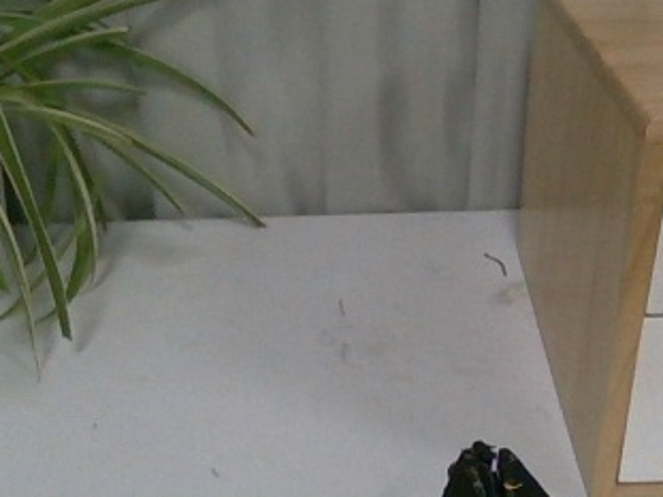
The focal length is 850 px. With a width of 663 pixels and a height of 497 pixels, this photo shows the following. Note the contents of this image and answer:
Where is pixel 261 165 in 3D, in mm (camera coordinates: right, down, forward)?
(-54, -65, 673)

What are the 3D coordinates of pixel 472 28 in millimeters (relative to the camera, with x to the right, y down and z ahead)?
(102, -158, 610)

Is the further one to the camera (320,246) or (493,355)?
(320,246)

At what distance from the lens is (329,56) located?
0.62m

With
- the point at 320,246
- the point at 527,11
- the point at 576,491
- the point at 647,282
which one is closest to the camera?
the point at 647,282

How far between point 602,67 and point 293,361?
263 millimetres

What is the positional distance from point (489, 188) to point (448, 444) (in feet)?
0.89

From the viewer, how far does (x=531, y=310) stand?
22.43 inches

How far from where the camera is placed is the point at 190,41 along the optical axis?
61.7 centimetres

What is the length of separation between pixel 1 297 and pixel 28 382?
96 mm

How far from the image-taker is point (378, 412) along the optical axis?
48.9 cm

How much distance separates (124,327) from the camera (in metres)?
0.57

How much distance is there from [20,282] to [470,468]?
48.1 cm

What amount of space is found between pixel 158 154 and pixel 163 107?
0.115 feet

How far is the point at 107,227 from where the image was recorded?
0.69 m

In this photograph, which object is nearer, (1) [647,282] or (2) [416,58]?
(1) [647,282]

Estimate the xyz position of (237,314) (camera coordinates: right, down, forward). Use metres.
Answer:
(-0.062, 0.045, 0.580)

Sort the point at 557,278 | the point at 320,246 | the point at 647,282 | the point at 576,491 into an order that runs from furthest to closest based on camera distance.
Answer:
1. the point at 320,246
2. the point at 557,278
3. the point at 576,491
4. the point at 647,282

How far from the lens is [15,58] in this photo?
0.58 metres

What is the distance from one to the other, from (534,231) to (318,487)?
230mm

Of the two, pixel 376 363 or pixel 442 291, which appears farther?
pixel 442 291

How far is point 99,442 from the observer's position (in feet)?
1.57

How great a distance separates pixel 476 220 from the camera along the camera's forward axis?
677 mm
